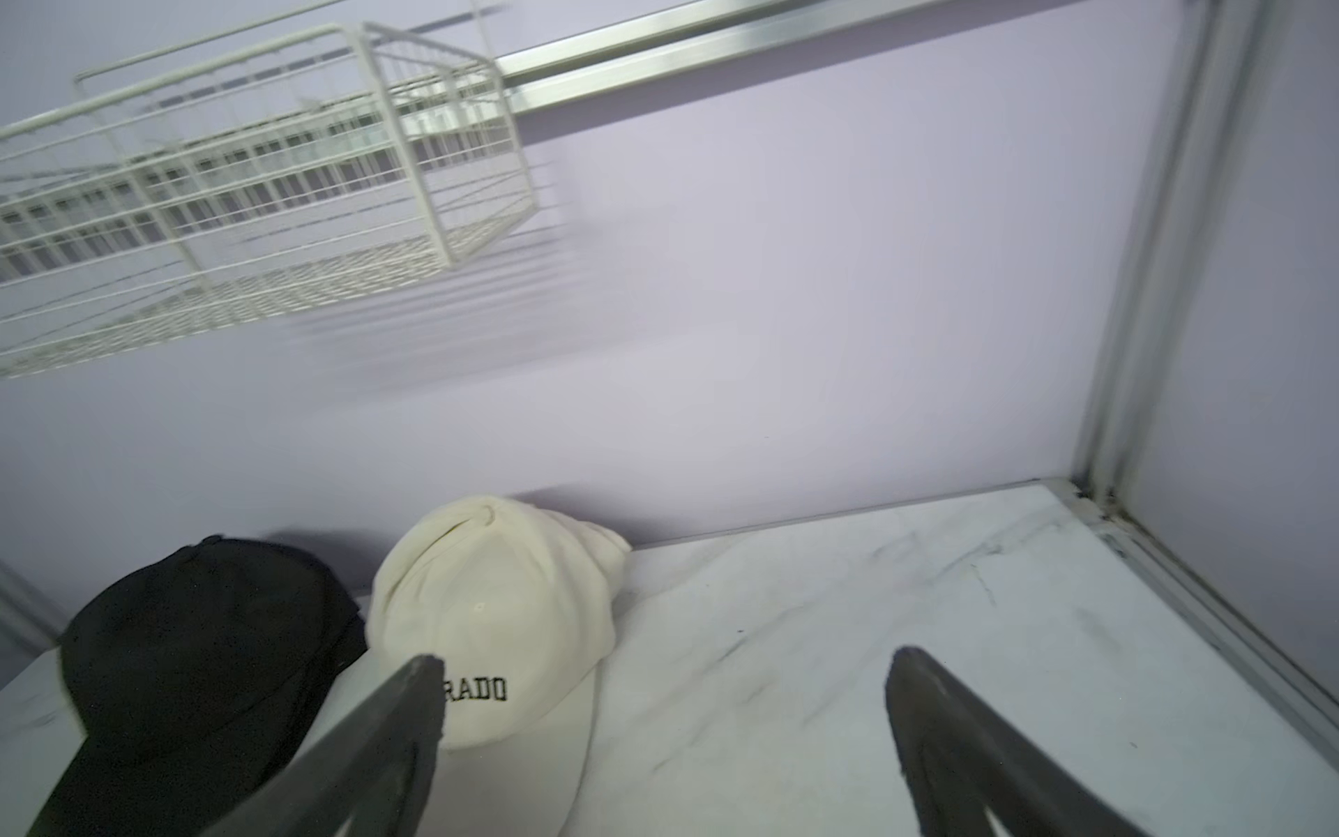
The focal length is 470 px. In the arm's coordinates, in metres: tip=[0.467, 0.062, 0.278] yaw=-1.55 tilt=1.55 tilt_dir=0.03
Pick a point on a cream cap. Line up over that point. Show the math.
Cream cap: pixel (499, 608)
Spot straight below the gripper: below the image
Offset right in the image ≈ -0.152 m
Offset up in the image ≈ 0.170 m
Image right, in the arm's axes = (cos(yaw), sin(yaw)) = (cos(-1.55), sin(-1.55)) = (0.021, -1.000)
Image up, in the arm's axes = (-sin(yaw), cos(yaw)) = (1.000, 0.021)
Move = offset right * image right + offset up * image up = -0.152 * (0.021, -1.000) + 0.170 * (1.000, 0.021) = (0.167, 0.156) m
Target = tip + move = (0.467, 0.062) + (0.167, 0.156) = (0.634, 0.218) m
Distance to move = sqrt(0.167^2 + 0.156^2) = 0.229 m
Lined up before moving (within 0.02 m)? 0.229 >= 0.02, so no
